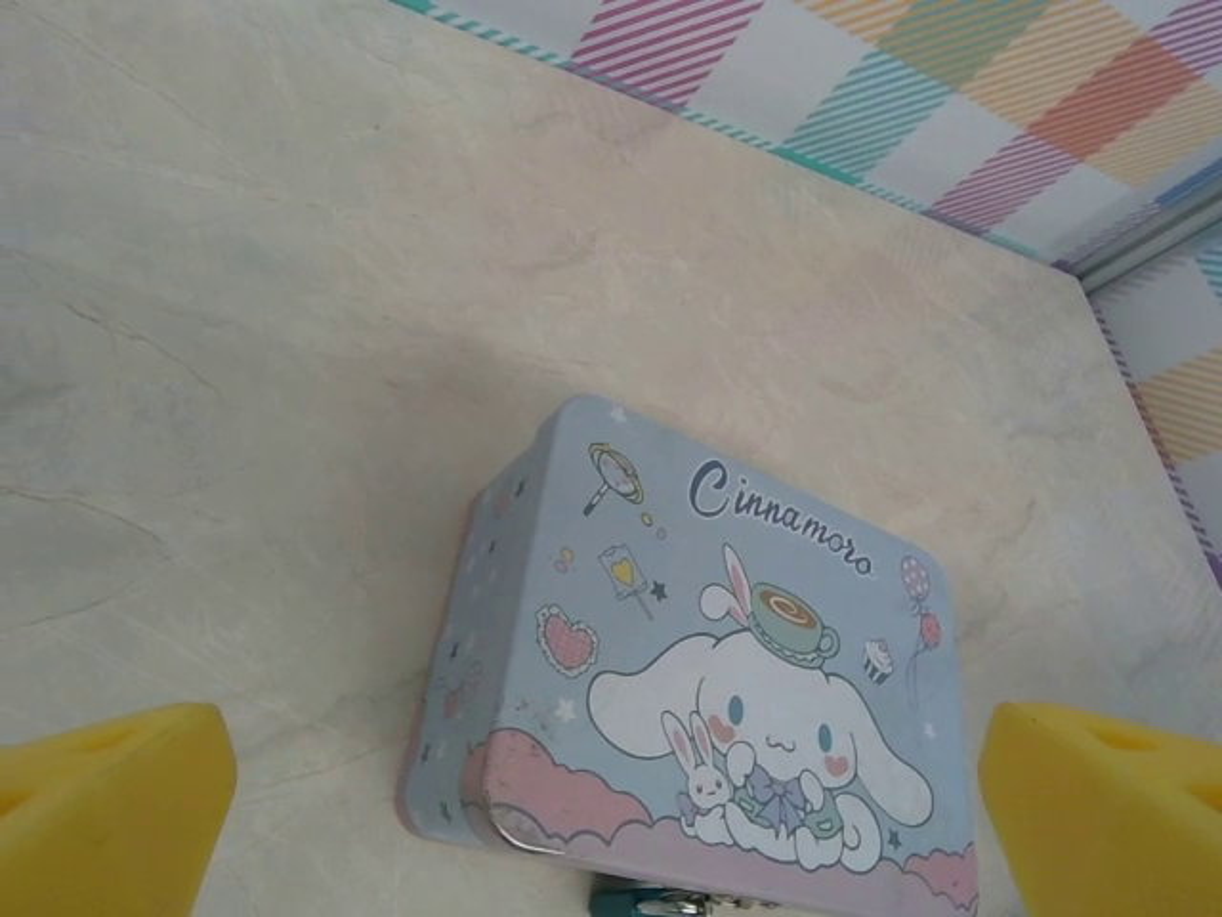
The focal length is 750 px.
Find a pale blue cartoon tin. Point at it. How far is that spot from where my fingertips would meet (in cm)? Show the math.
Where the fingertips would meet: at (606, 744), depth ≈ 9.3 cm
Pale blue cartoon tin: at (694, 682), depth ≈ 21.1 cm
Forward = object depth − fingertip depth = 21.1 − 9.3 = 11.8 cm
Right of the fingertips ≈ 2.6 cm
Down from the fingertips ≈ 2.7 cm
Straight-line distance = √(forward² + right² + down²) = √(11.8² + 2.6² + 2.7²) = 12.4 cm
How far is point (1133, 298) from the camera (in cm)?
73.4
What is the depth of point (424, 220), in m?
0.327
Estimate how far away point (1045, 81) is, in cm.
52.3
